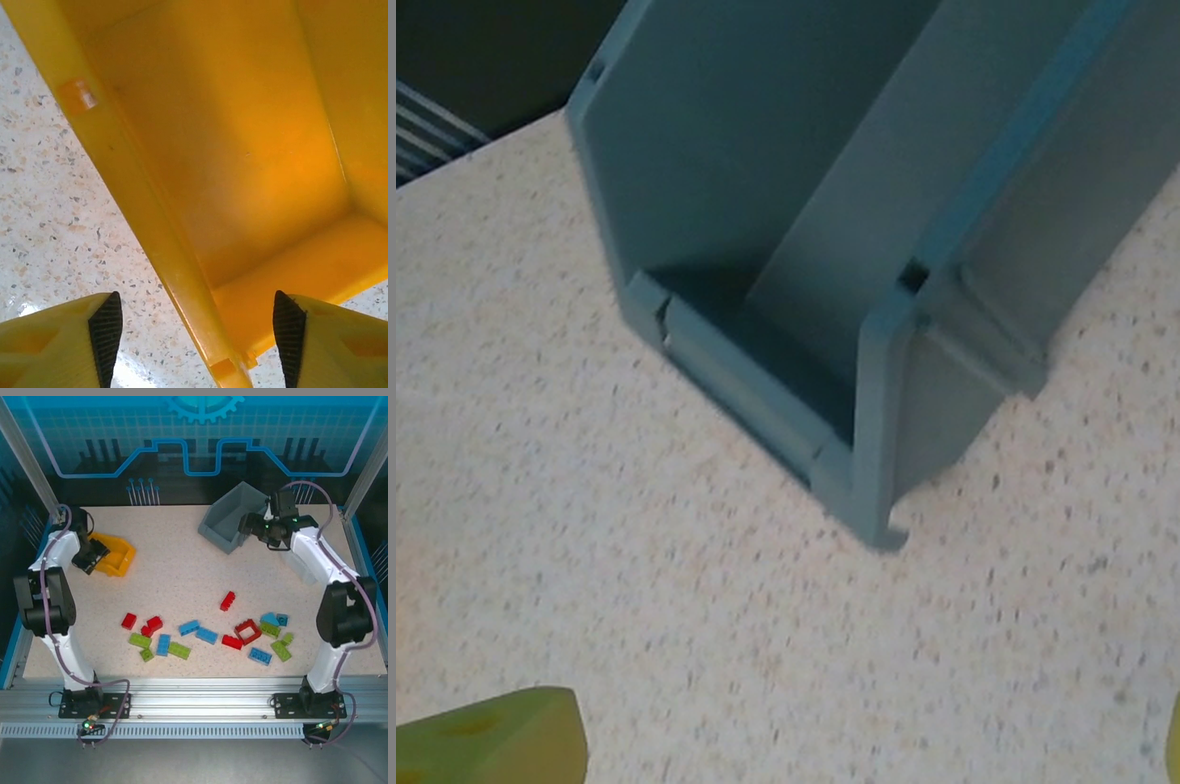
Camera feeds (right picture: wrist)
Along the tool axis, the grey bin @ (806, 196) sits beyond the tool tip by 27.0 cm.
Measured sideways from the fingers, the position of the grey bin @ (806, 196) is 2.7 cm left.
